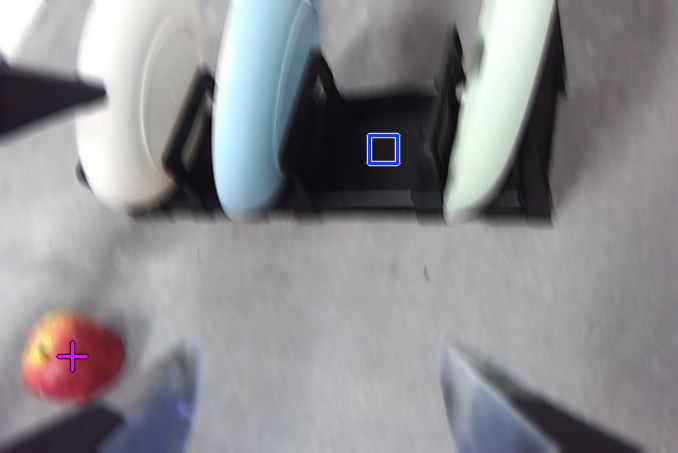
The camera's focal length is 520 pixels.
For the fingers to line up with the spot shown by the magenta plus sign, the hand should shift 19.3cm left.
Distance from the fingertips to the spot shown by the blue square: 32.0cm.
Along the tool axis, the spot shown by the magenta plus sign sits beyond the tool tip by 23.8cm.
